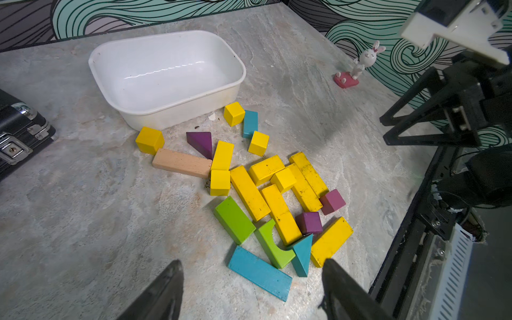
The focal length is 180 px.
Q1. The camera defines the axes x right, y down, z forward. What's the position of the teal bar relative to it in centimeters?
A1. (0.9, 14.1, 24.7)

